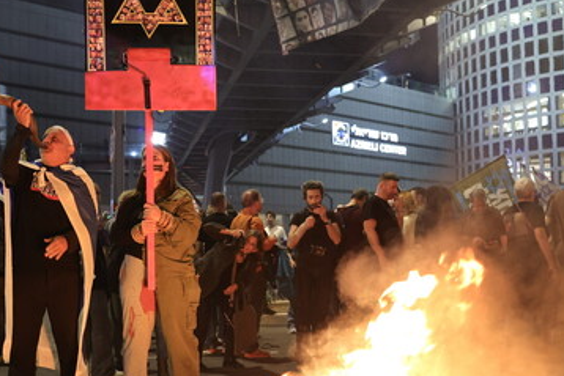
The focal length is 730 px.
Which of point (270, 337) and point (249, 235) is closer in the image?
point (249, 235)

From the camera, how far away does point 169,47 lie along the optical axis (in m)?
5.51

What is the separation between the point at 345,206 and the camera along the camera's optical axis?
8753mm

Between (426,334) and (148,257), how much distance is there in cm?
191

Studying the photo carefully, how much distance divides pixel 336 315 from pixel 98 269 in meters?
2.91

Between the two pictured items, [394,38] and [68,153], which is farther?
[394,38]

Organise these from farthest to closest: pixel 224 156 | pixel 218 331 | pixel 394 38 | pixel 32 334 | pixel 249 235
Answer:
pixel 224 156
pixel 394 38
pixel 218 331
pixel 249 235
pixel 32 334

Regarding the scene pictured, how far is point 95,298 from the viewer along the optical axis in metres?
7.47

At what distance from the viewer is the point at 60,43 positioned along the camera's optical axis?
190ft

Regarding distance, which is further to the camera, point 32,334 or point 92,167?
point 92,167

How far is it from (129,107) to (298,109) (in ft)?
71.1

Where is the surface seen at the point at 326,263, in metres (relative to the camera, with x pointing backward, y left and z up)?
(-8.00, -0.49, -0.83)

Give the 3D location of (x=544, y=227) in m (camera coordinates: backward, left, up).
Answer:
(-8.36, -3.00, -0.45)

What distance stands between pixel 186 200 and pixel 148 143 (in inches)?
19.8

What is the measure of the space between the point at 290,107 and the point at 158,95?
70.8 feet

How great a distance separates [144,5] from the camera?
18.1ft

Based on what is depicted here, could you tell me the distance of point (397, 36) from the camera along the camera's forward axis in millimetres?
18982

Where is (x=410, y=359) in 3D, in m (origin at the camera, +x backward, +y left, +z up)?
(-4.29, -0.76, -1.02)

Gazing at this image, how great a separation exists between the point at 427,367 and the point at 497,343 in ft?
14.6

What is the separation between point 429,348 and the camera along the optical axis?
14.7 feet

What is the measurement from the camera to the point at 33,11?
5656cm

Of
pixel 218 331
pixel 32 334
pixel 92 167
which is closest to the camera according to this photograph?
pixel 32 334

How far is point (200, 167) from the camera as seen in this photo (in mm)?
43215
